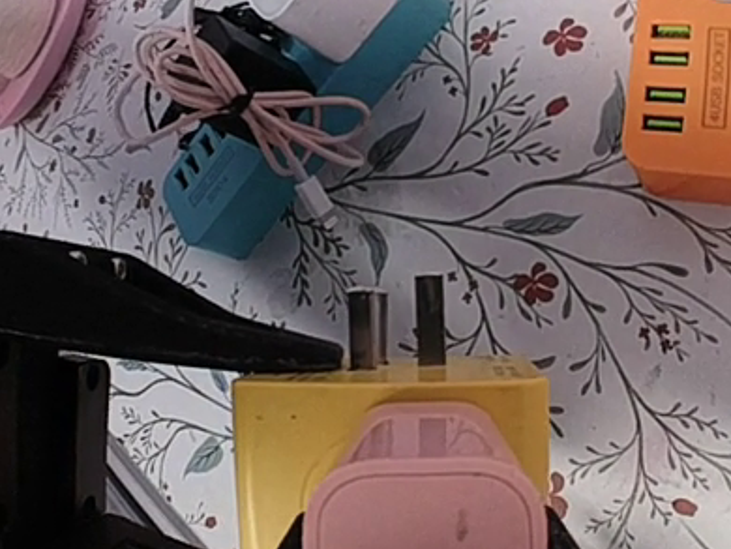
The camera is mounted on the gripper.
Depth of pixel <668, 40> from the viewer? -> I'd say 17.2 cm.
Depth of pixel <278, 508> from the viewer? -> I'd say 11.2 cm.
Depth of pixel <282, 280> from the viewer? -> I'd say 29.0 cm.
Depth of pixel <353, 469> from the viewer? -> I'd say 7.5 cm.
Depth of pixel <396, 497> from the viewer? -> I'd say 7.3 cm.
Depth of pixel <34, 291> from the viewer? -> I'd say 12.2 cm.
